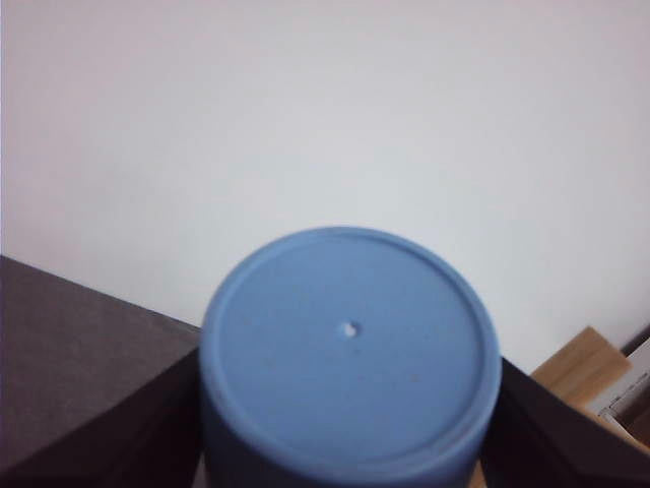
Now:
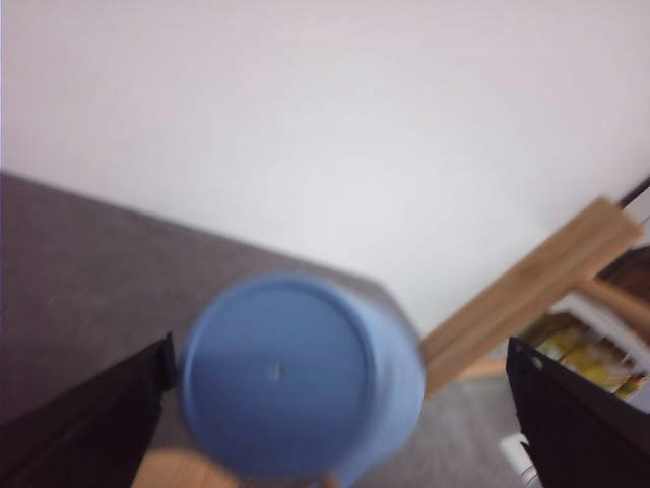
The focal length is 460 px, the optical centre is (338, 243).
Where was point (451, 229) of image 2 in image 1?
hidden
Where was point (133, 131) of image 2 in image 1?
[171, 243]
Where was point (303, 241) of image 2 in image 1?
hidden
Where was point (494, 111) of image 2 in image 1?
[508, 235]
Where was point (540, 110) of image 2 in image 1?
[554, 235]
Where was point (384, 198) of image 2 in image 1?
hidden
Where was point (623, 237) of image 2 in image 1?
[609, 366]
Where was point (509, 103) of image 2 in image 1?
[523, 228]
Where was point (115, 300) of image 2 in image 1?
hidden
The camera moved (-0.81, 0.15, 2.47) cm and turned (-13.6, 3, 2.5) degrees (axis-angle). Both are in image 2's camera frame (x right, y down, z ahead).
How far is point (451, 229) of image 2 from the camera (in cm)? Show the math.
In image 1: hidden, so can't triangulate
Estimated depth: about 96.1 cm
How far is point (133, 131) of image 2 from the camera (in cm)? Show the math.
In image 1: (171, 243)
Lens distortion: small
Corrected for the turn = (171, 243) rotated by (13.6, -3, -2.5) degrees = (136, 139)
Shift in y = 139 - 131 = 8 px, too small to triangulate
Estimated depth: about 49.7 cm
